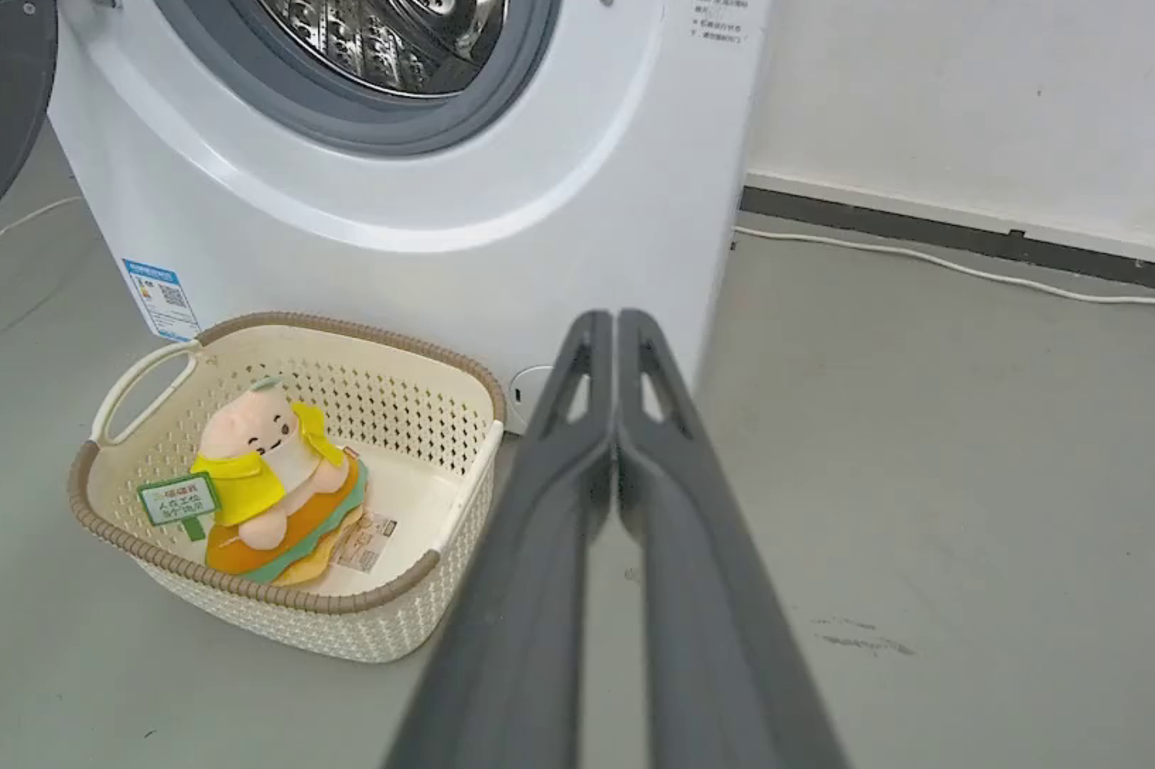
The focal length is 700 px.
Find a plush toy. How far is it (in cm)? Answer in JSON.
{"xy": [290, 482], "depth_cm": 55.4}
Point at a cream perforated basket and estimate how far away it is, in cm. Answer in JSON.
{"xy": [409, 397], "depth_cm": 65.1}
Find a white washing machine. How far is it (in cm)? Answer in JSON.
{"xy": [409, 68], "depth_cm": 53.8}
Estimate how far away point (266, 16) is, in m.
0.572
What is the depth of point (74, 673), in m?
0.534
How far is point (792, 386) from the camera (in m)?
0.812
